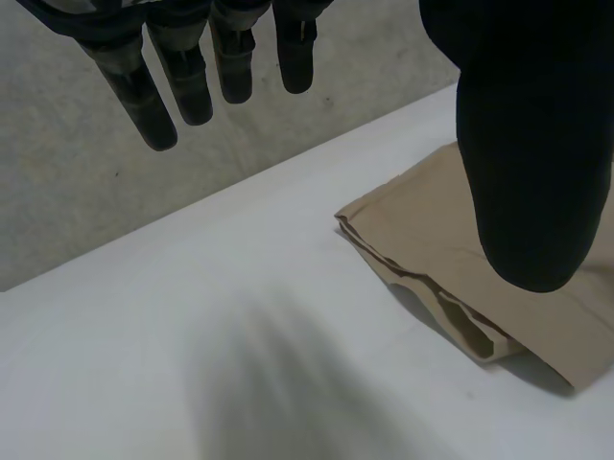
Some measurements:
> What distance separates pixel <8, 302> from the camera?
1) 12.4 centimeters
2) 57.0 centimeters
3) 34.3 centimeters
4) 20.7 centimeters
2
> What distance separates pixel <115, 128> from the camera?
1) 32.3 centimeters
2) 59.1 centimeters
2
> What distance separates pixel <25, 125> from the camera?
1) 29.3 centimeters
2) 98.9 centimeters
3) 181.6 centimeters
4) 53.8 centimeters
4
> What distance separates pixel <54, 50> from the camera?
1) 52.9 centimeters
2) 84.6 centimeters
1
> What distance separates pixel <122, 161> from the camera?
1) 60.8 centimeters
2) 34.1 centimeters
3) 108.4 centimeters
1
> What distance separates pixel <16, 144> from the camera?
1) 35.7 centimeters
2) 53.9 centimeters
2
